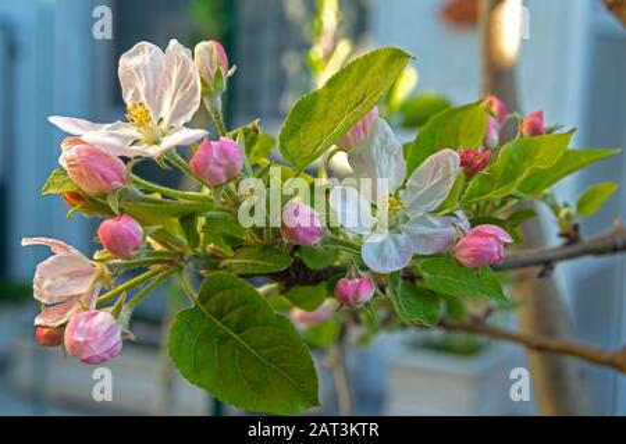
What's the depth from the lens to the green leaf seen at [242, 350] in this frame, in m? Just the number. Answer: 0.348
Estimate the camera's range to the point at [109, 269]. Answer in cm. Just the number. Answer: 34.5
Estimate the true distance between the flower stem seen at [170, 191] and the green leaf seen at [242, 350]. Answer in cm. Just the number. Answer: 4.6
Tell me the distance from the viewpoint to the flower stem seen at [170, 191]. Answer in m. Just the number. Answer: 0.345
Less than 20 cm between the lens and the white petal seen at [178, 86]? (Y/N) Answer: N
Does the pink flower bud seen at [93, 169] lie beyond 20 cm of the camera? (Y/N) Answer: Y
